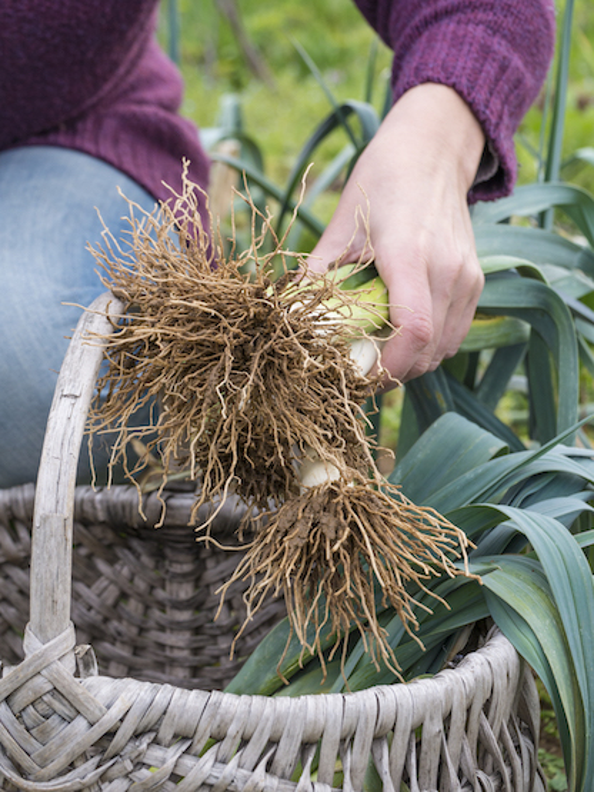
### What depth would a depth sensor at the camera report for the basket handle (cm)?
38.8

### how far is it the flat green leaf at 547,328 to the spot at pixel 439,248
Report lengths in cm.
10.8

### depth from camera for the spot at pixel 489,332
Report lengths in cm.
55.8

### Depth of the spot at pixel 17,270 from the viewer (cm)?
56.1

### Please tell me the depth of the flat green leaf at 547,328 as seen from the camera. Report lengths in cm.
53.2

### How far is the spot at pixel 17,270 located from the basket handle at 63,472 (cm)?
21.2

